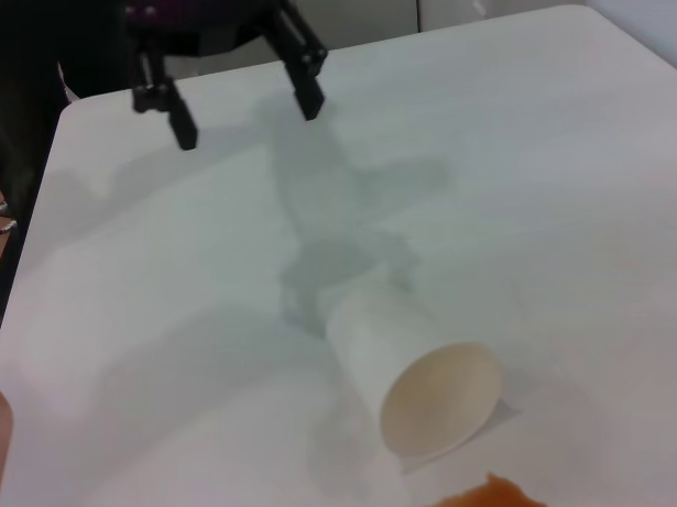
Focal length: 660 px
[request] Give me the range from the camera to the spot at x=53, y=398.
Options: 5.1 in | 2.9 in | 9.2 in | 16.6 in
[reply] 16.6 in
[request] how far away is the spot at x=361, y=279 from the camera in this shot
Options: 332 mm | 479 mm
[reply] 479 mm
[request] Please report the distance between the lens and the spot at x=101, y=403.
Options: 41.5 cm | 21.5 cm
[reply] 41.5 cm
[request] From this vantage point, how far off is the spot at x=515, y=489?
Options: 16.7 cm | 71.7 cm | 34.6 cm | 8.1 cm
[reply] 34.6 cm
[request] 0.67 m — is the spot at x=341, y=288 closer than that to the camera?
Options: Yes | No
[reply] Yes
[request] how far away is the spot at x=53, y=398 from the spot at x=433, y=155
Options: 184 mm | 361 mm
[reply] 361 mm
